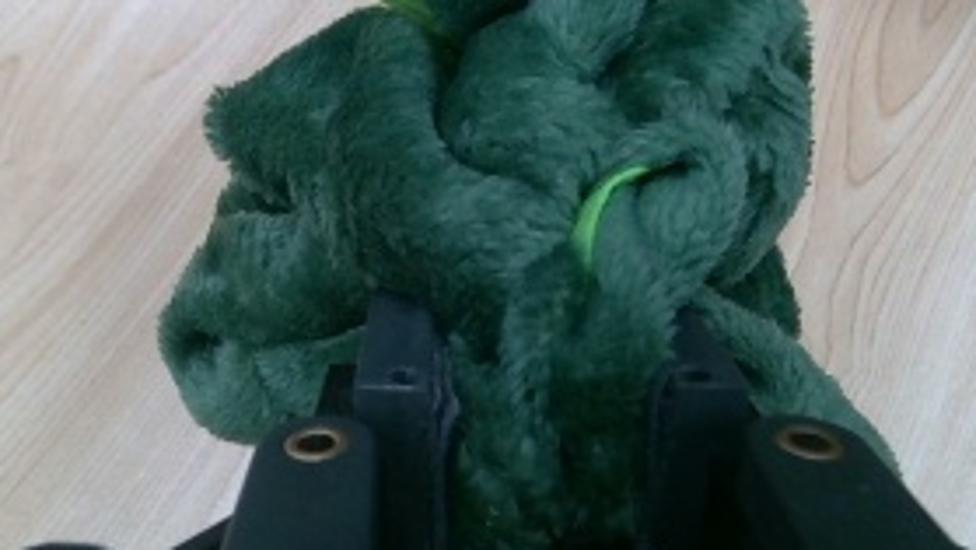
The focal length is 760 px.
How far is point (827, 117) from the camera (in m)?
0.246
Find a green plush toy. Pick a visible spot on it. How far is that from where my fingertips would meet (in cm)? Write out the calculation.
Where the fingertips would meet: pixel (502, 331), depth ≈ 11.4 cm
Green plush toy: pixel (515, 152), depth ≈ 8.0 cm
Ahead = object depth - fingertip depth = 8.0 - 11.4 = -3.4 cm
Right of the fingertips ≈ -0.1 cm
Down from the fingertips ≈ -2.1 cm
Total distance = √(ahead² + right² + down²) = √((-3.4)² + (-0.1)² + (-2.1)²) = 4.0 cm
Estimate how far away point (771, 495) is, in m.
0.064
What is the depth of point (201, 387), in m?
0.119
